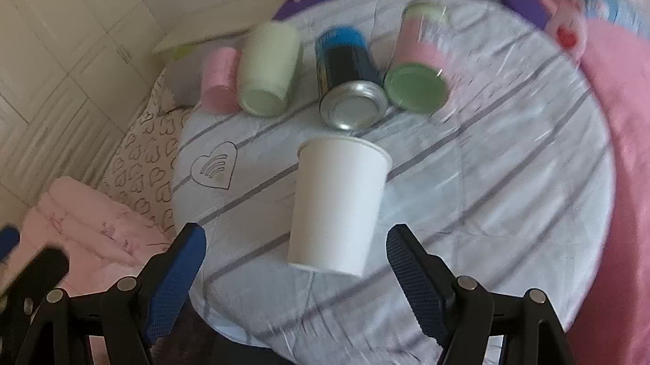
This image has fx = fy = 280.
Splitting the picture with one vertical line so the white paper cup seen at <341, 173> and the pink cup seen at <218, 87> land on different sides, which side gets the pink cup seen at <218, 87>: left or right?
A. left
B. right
A
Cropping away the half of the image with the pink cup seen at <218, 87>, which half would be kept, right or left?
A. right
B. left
A
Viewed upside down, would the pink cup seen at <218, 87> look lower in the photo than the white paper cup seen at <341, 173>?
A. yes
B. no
A
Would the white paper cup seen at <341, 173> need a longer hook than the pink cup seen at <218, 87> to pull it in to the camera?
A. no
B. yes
A
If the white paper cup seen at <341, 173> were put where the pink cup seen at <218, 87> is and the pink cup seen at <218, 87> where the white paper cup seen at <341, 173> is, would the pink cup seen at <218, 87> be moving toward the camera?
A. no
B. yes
B
